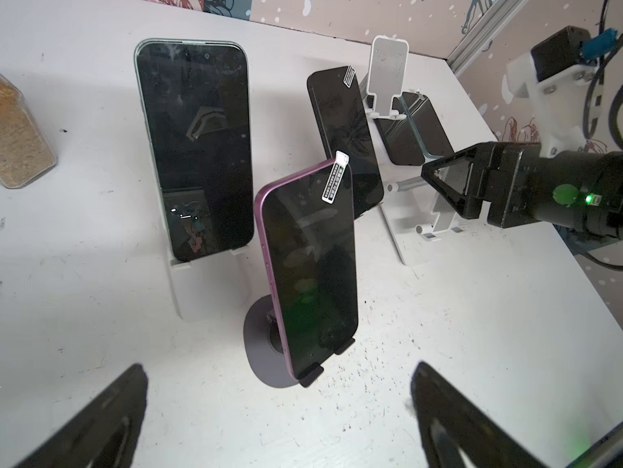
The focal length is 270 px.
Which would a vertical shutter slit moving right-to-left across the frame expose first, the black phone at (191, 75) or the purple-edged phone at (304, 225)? the purple-edged phone
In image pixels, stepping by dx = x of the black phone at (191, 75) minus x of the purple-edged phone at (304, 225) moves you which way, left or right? left
